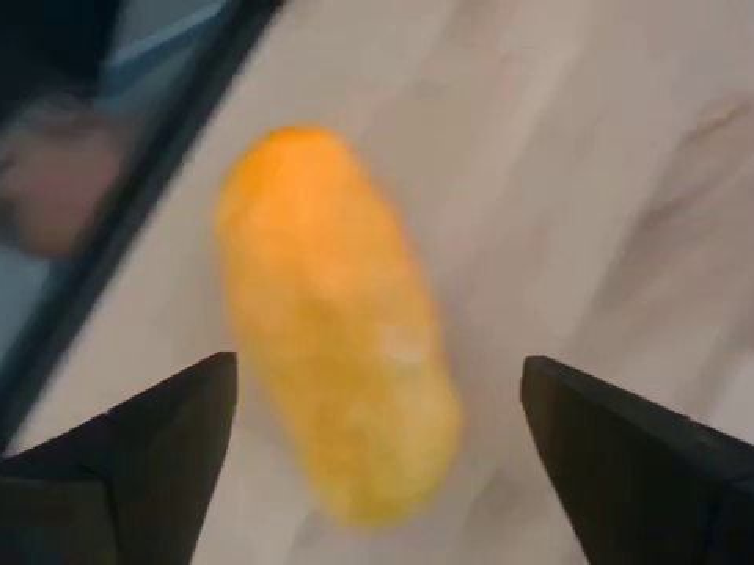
In the wrist camera view, aligning the jaws with the stubby yellow plastic fruit at pixel (338, 320) takes a move of 11mm to the left and 0mm up.
In camera coordinates, the stubby yellow plastic fruit at pixel (338, 320) has a depth of 134mm.
